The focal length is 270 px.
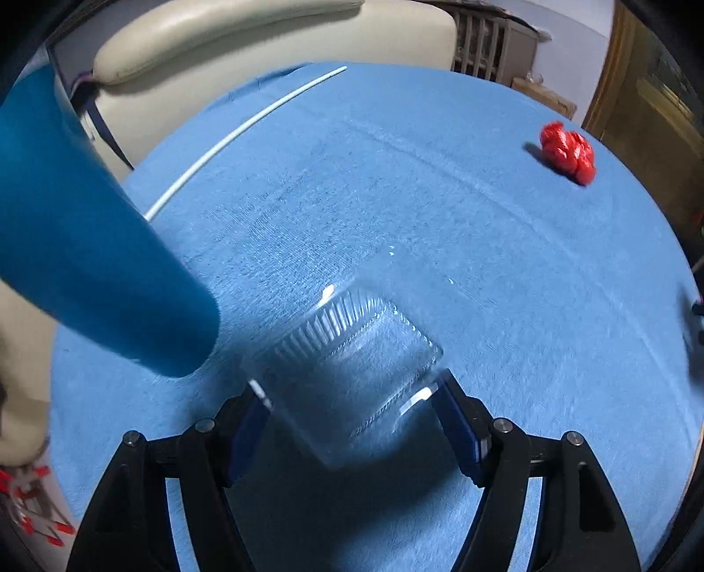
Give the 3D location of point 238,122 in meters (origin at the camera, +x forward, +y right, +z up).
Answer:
(0.268, -0.144, 0.227)

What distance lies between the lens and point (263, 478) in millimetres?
108

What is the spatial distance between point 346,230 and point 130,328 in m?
0.137

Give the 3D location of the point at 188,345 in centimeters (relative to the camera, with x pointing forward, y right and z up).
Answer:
(12.4, -8.6, -2.3)

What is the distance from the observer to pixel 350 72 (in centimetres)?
35.5

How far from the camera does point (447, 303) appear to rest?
0.146 meters

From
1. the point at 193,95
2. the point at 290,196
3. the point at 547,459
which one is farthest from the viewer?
the point at 193,95

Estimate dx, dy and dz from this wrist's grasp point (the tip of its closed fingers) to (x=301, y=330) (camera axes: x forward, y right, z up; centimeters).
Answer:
(1.3, -2.7, 1.9)

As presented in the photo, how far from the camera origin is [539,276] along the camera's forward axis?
0.151 m

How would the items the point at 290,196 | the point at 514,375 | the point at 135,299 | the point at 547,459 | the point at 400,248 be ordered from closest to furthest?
the point at 547,459
the point at 135,299
the point at 514,375
the point at 400,248
the point at 290,196

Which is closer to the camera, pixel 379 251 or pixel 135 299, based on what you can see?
pixel 135 299

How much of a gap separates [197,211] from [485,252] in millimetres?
225

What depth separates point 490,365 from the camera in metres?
0.128

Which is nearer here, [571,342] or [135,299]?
[135,299]

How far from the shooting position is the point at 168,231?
187 mm

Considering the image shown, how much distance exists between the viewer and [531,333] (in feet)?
0.440

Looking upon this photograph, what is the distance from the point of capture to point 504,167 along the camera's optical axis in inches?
8.10

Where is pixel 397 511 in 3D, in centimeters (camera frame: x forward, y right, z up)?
(9.9, 2.2, -9.9)

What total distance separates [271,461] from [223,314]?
0.088 meters

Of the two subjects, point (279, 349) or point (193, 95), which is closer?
point (279, 349)

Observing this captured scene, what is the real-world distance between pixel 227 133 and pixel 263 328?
10.35 inches

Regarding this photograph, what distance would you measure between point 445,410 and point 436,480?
0.154 feet

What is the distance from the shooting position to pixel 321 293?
15.3 cm

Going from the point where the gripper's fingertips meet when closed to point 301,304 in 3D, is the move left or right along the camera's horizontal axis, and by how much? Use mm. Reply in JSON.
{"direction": "left", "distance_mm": 28}

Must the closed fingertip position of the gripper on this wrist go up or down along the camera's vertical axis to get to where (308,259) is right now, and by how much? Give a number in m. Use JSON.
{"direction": "up", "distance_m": 0.060}

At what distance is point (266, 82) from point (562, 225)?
48.5cm

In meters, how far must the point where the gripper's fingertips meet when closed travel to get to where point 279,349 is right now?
0.040
